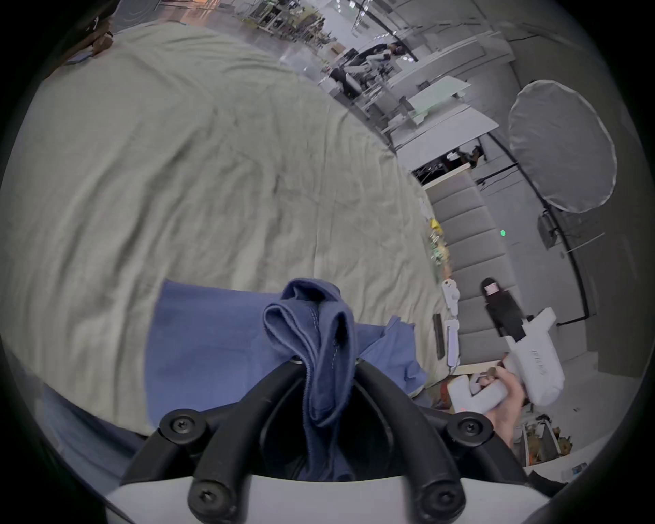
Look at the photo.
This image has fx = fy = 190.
How much further away from here is the spot at pixel (201,160) than the spot at pixel (217,354)?
about 2.0 in

What is the range offset of the spot at pixel (181,324) behind the spot at pixel (372,406)?
about 3.4 in

Depth to the spot at pixel (250,351), please.
about 6.8 in

Which of the spot at pixel (418,174) and the spot at pixel (476,240) is at the front, depth-wise?
the spot at pixel (476,240)

